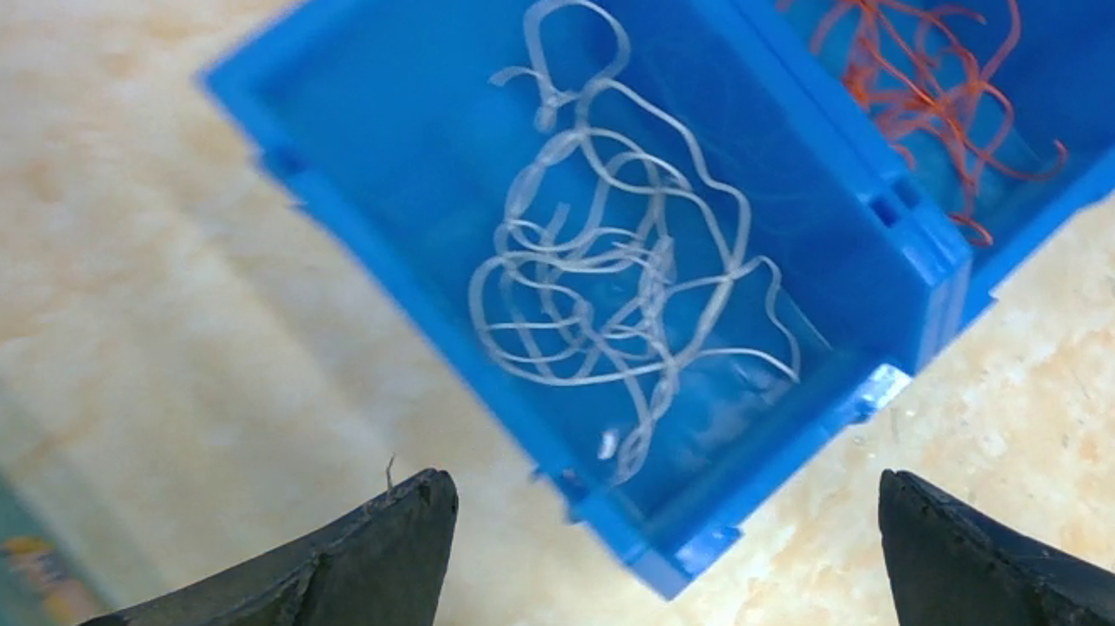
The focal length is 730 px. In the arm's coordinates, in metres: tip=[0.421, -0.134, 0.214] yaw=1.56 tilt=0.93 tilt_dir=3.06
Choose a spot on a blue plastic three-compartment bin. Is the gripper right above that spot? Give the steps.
Blue plastic three-compartment bin: at (400, 141)
Spot straight below the gripper: (624, 455)
Error right in the image ~ -0.097 m
Error up in the image ~ 0.134 m
Image right, in the arm's axes = (cos(yaw), sin(yaw)) = (cos(1.56), sin(1.56)) = (0.011, 1.000)
Image up, in the arm's axes = (-sin(yaw), cos(yaw)) = (-1.000, 0.011)
Move = error right * image right + error up * image up = -0.097 * (0.011, 1.000) + 0.134 * (-1.000, 0.011) = (-0.135, -0.096) m
Goal = tip + move = (0.421, -0.134) + (-0.135, -0.096) = (0.286, -0.230) m
Length of the move = sqrt((-0.135)**2 + (-0.096)**2) = 0.166 m
Lined up (within 0.02 m)? 0.166 >= 0.02, so no
